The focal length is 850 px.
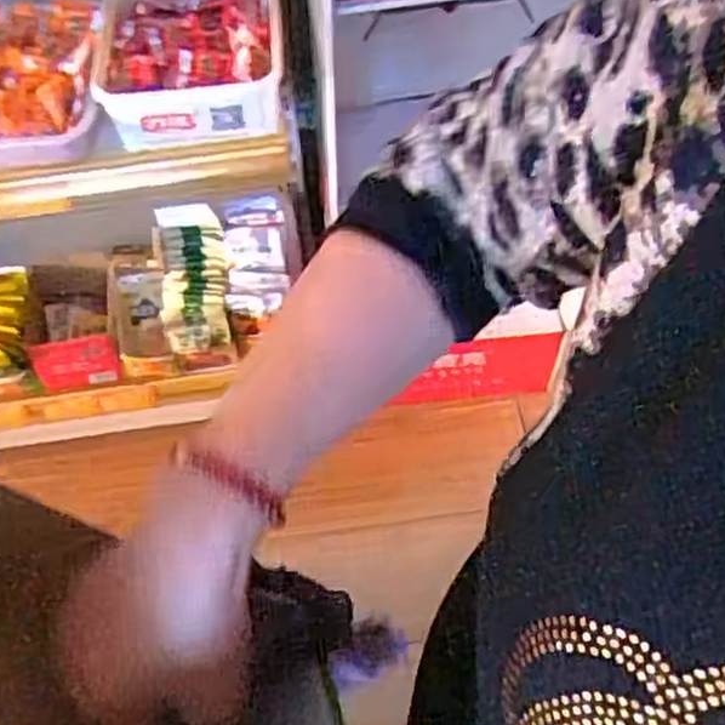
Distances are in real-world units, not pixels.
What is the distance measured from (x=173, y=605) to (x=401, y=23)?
108.8 centimetres

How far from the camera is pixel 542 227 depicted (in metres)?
0.296

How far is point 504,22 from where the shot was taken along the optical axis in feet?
4.445

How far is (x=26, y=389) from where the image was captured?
140.2 centimetres

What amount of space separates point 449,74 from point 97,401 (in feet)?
2.600

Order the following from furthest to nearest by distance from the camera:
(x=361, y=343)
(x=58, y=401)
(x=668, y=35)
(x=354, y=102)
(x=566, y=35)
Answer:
(x=58, y=401), (x=354, y=102), (x=361, y=343), (x=566, y=35), (x=668, y=35)

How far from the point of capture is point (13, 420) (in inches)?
56.41

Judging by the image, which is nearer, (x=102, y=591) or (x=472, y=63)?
(x=102, y=591)

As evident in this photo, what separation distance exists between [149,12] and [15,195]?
325mm

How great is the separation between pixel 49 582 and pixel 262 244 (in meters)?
1.045

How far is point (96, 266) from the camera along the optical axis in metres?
1.413

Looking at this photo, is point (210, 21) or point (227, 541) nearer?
point (227, 541)

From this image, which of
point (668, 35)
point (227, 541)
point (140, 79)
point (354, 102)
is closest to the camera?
point (668, 35)

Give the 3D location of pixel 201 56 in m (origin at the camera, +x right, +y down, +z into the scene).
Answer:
(-0.205, -0.389, 1.079)

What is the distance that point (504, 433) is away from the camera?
1.534m

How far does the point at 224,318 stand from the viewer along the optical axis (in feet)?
4.402

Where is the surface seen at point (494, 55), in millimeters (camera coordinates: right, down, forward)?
(211, -496, 1382)

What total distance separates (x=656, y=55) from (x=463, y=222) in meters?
0.117

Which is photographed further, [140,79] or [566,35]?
[140,79]

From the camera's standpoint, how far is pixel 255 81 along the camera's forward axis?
3.429 feet

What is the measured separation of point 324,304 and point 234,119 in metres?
0.802

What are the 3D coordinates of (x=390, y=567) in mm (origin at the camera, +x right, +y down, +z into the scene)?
(46, 340, 1403)

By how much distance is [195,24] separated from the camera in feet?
3.852
